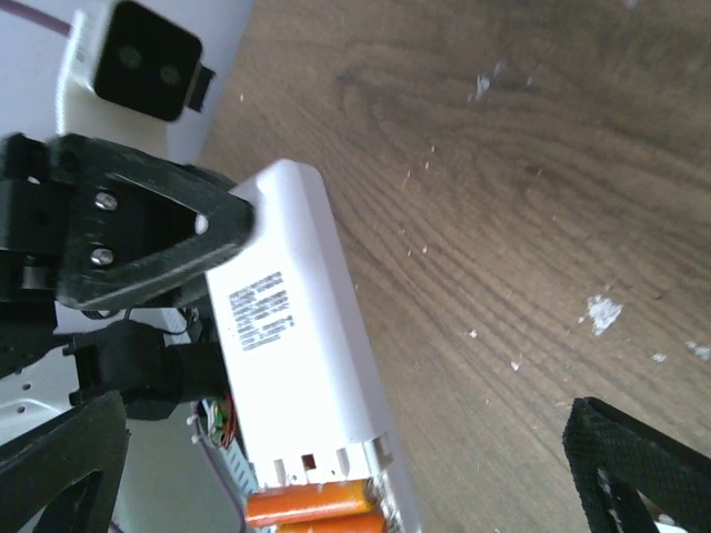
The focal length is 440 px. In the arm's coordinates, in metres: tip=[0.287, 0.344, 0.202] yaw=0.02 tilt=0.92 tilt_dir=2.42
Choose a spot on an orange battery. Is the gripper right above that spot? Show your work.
Orange battery: at (294, 504)
Spot straight below the gripper: (603, 366)
Error right in the image ≈ -0.044 m
Error up in the image ≈ -0.034 m
Image right, in the arm's axes = (cos(yaw), sin(yaw)) = (cos(0.02), sin(0.02)) = (1.000, 0.020)
Image up, in the arm's axes = (-sin(yaw), cos(yaw)) = (-0.020, 1.000)
Move = error right × image right + error up × image up = -0.044 × (1.000, 0.020) + (-0.034) × (-0.020, 1.000) = (-0.043, -0.035) m
Target = tip + move = (0.287, 0.344) + (-0.043, -0.035) = (0.244, 0.309) m
Length of the move = √((-0.043)² + (-0.035)²) = 0.055 m
Lined up (within 0.02 m)? 0.055 ≥ 0.02, so no
